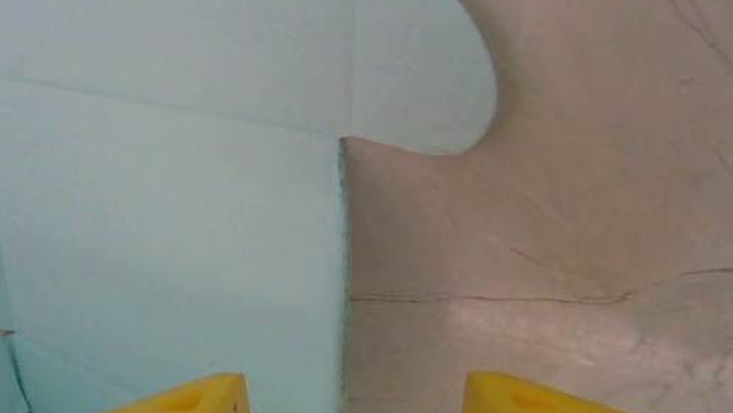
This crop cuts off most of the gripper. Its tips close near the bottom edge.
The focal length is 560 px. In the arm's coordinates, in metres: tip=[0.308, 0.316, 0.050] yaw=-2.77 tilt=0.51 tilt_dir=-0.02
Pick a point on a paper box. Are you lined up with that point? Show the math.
Paper box: pixel (168, 204)
Going straight down, the gripper lands at: (429, 308)
Gap right in the picture ≈ -0.077 m
Gap up in the picture ≈ 0.015 m
Picture right, in the arm's axes = (cos(yaw), sin(yaw)) = (cos(-2.77), sin(-2.77)) = (-0.932, -0.363)
Picture up, in the arm's axes = (-sin(yaw), cos(yaw)) = (0.363, -0.932)
Move = gap right × picture right + gap up × picture up = -0.077 × (-0.932, -0.363) + 0.015 × (0.363, -0.932) = (0.077, 0.014) m
New position = tip + move = (0.308, 0.316) + (0.077, 0.014) = (0.385, 0.330) m
Distance to move = √(0.077² + 0.014²) = 0.078 m
Lined up (within 0.02 m)? 0.078 ≥ 0.02, so no
